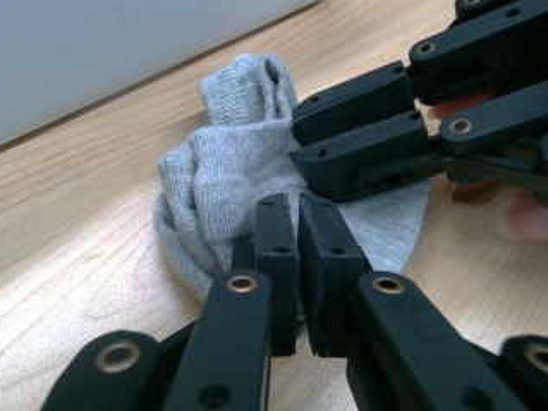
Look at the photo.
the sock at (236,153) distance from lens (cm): 10
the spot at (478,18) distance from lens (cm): 11
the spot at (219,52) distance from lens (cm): 18
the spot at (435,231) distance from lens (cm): 14
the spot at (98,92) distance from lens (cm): 14
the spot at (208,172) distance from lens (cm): 10
